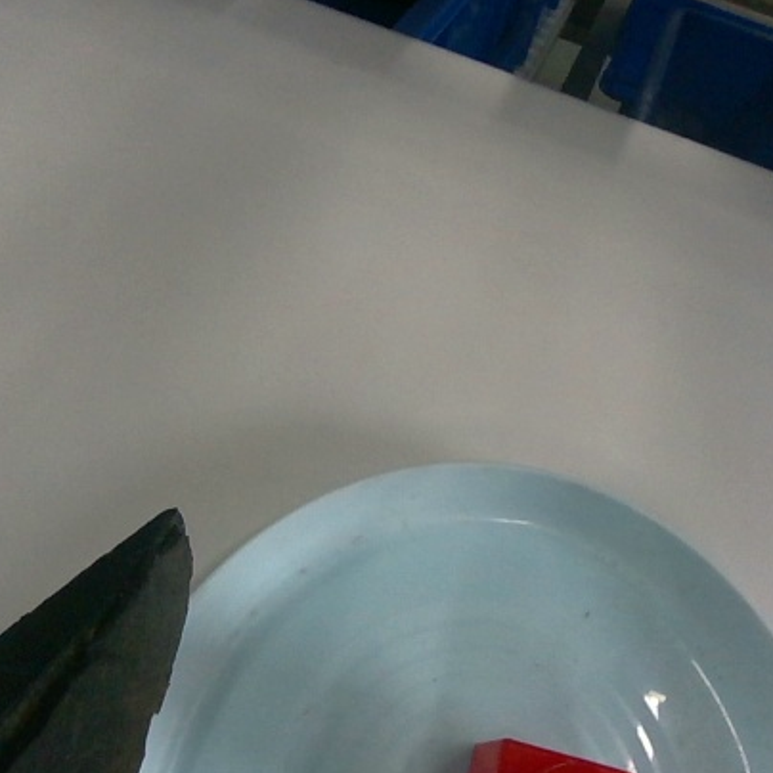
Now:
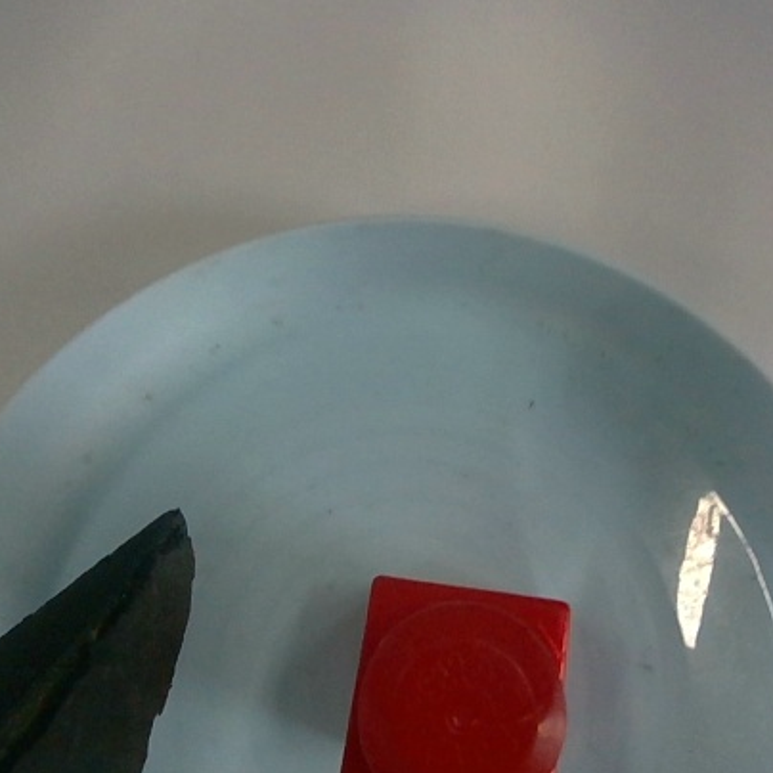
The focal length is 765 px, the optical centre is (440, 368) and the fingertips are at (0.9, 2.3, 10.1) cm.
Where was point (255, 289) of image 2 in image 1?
[398, 501]
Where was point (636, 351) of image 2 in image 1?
[667, 584]
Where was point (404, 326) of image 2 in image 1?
[499, 542]
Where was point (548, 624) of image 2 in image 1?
out of view
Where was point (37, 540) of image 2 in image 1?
[210, 677]
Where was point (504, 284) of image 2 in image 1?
[577, 522]
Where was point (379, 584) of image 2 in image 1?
[505, 744]
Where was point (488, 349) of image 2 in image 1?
[559, 568]
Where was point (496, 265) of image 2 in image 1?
[574, 508]
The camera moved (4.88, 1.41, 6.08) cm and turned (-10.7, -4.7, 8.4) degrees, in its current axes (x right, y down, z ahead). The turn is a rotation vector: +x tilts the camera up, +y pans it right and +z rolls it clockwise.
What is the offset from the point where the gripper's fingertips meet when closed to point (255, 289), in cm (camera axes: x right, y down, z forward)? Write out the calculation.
Same point in image 1: (398, 501)
Lens distortion: small
Corrected for the turn = (398, 501) rotated by (10.7, 4.7, -8.4) degrees = (470, 357)
Disparity in x = 470 − 255 = 215 px
Pixels from centre = 470 − 440 = 30 px
Depth = (focal length × move right − pixels from centre × move ahead) / disparity = (765 × 4.88 − 30 × 6.08) / 215 = (3733.2 − 182.4) / 215 = 3550.8 / 215 = 16.5 cm
Right of the camera = (x − centre x) × depth / focal length = (255 − 440) × 16.5 / 765 = -4.0 cm
Down from the camera = (y − centre y) × depth / focal length = (289 − 368) × 16.5 / 765 = -1.7 cm
From the fingertips = (right, down, depth) − fingertips = (-4.0, -1.7, 16.5) − (0.9, 2.3, 10.1) = (-4.9, -4.0, 6.4) cm
If I closed now, would that point be between the fingertips? no
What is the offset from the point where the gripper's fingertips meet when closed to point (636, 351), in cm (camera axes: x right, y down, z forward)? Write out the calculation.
Same point in image 1: (667, 584)
Lens distortion: small
Corrected for the turn = (667, 584) rotated by (10.7, 4.7, -8.4) degrees = (748, 401)
Disparity in x = 748 − 636 = 112 px
Pixels from centre = 748 − 440 = 308 px
Depth = (focal length × move right − pixels from centre × move ahead) / disparity = (765 × 4.88 − 308 × 6.08) / 112 = (3733.2 − 1872.64) / 112 = 1860.56 / 112 = 16.6 cm
Right of the camera = (x − centre x) × depth / focal length = (636 − 440) × 16.6 / 765 = 4.3 cm
Down from the camera = (y − centre y) × depth / focal length = (351 − 368) × 16.6 / 765 = -0.4 cm
From the fingertips = (right, down, depth) − fingertips = (4.3, -0.4, 16.6) − (0.9, 2.3, 10.1) = (3.4, -2.7, 6.5) cm
If I closed now, would that point be between the fingertips? no
